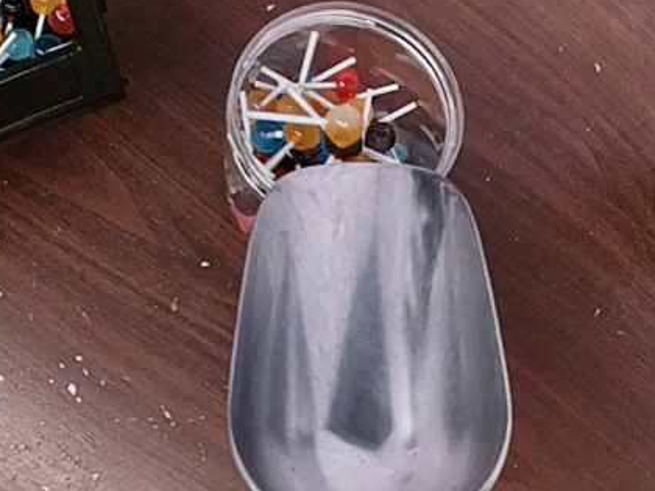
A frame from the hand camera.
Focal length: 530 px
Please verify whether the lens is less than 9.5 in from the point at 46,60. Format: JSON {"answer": true}
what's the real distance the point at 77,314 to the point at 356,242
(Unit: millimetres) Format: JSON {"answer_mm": 173}
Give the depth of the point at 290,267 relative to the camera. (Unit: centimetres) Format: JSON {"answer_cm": 12.6}
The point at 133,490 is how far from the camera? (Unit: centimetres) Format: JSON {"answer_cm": 22.8}
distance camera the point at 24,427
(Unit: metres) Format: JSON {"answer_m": 0.223}
